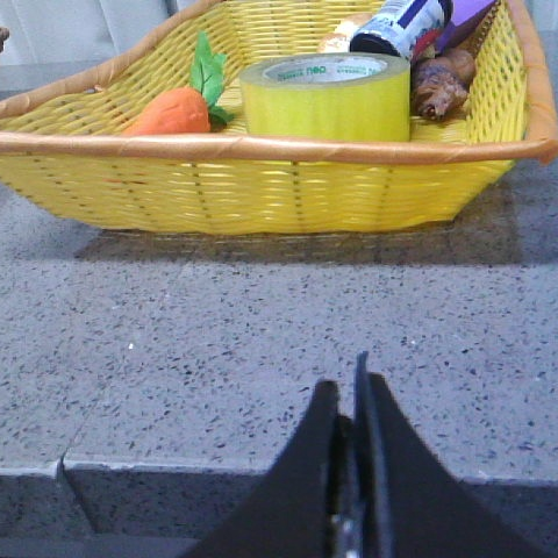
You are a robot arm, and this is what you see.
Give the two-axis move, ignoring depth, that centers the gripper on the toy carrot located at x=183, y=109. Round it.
Left by 11 centimetres; up by 3 centimetres.
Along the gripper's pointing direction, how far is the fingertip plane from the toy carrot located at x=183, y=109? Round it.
30 centimetres.
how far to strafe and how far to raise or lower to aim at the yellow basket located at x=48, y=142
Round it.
Left by 13 centimetres; up by 3 centimetres.
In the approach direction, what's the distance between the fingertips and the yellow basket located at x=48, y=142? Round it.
16 centimetres.
